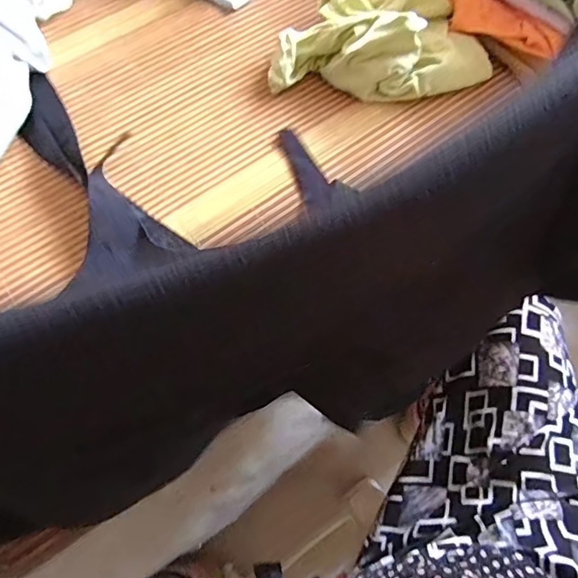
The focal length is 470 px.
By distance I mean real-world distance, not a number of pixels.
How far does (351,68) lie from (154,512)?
479 millimetres

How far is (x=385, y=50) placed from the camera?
499mm

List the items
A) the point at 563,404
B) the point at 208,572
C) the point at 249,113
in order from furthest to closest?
the point at 208,572 → the point at 249,113 → the point at 563,404

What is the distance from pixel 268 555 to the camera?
81.8cm

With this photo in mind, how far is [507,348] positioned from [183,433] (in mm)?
334

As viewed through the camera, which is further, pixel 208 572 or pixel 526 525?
pixel 208 572

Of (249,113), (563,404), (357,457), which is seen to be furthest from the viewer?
(357,457)

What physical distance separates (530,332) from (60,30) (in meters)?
0.649

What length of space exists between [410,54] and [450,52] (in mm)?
45

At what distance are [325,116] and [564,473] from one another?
1.394 feet

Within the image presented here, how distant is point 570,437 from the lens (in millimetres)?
442

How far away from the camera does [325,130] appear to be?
51.2 cm

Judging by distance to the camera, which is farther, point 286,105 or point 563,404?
point 286,105

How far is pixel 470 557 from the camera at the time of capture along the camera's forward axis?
1.242 ft

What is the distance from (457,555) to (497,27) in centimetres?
54.4

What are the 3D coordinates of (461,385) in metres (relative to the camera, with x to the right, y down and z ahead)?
(0.188, 0.105, 0.512)

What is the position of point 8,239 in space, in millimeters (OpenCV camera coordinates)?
(-273, -48, 467)

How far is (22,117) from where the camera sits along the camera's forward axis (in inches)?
19.89

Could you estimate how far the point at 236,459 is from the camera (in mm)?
404

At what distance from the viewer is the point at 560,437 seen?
438 millimetres

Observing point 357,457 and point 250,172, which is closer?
point 250,172

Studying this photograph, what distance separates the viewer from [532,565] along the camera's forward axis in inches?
14.54

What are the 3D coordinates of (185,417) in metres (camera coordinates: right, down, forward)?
(-0.094, 0.117, 0.435)
